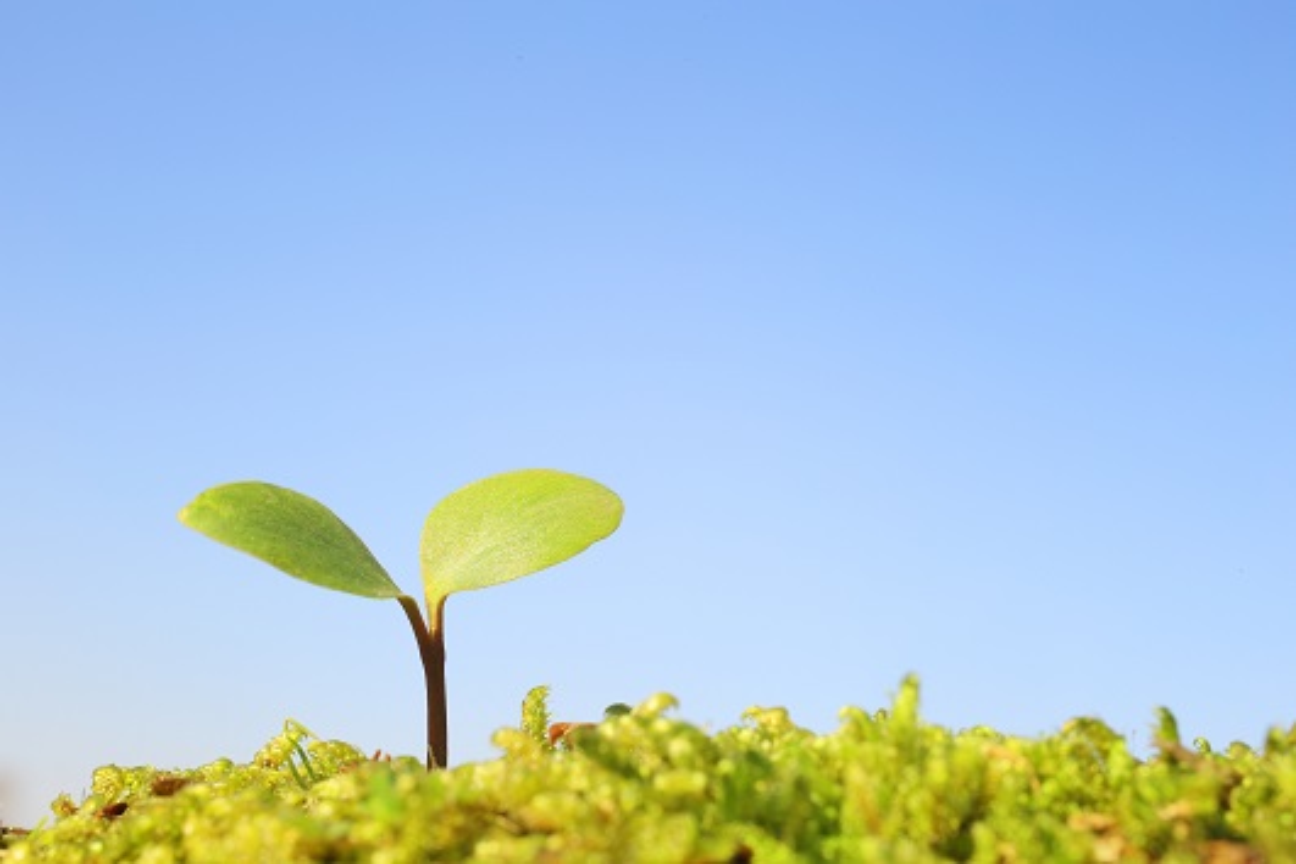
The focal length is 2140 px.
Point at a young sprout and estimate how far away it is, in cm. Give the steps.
Pixel: (450, 547)
Endpoints: (186, 523), (616, 528)
Apparent size = sqrt((616 - 186)^2 + (528 - 523)^2) = 430 px
Real size ≈ 2.9 cm
Distance from the camera = focal length * real size / apparent size = 2140 * 2.9 / 430 = 14.4 cm
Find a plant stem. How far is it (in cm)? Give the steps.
Pixel: (433, 679)
Endpoints: (413, 599), (442, 767)
Apparent size = sqrt((442 - 413)^2 + (767 - 599)^2) = 170 px
Real size ≈ 1.2 cm
Distance from the camera = focal length * real size / apparent size = 2140 * 1.2 / 170 = 15.1 cm
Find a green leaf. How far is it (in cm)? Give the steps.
Pixel: (289, 535)
Endpoints: (198, 496), (399, 589)
Apparent size = sqrt((399 - 198)^2 + (589 - 496)^2) = 221 px
Real size ≈ 1.4 cm
Distance from the camera = focal length * real size / apparent size = 2140 * 1.4 / 221 = 13.6 cm
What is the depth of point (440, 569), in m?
0.147
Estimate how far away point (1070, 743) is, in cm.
10.8
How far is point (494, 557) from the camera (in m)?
0.147
